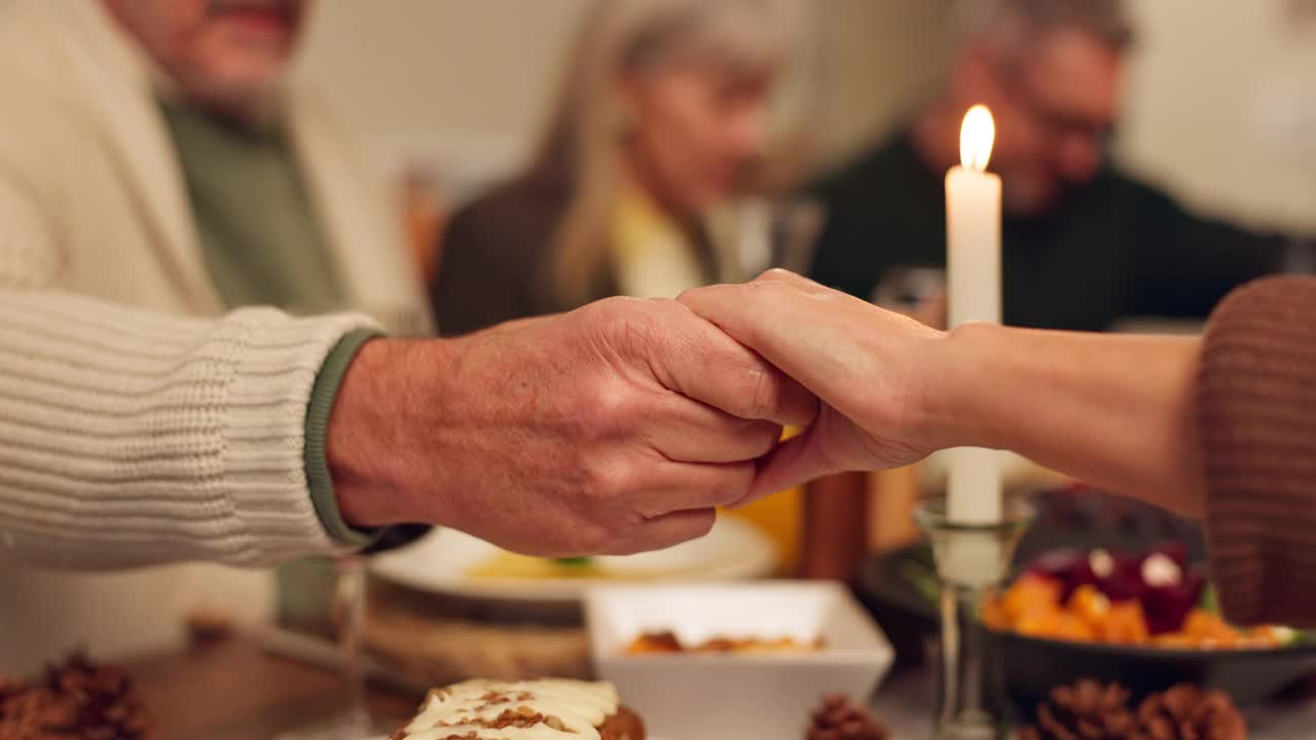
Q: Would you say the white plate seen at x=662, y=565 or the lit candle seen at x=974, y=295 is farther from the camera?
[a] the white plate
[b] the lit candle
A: a
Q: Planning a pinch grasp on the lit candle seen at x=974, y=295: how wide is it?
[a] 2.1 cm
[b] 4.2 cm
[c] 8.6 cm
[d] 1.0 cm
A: a
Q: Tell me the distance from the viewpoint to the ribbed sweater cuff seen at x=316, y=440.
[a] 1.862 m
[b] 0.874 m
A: b
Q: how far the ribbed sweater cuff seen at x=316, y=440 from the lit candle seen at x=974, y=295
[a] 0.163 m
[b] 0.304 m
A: b
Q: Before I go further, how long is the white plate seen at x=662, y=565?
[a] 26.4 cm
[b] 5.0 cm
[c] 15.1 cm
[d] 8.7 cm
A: a
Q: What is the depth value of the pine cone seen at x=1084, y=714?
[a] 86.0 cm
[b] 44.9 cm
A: a
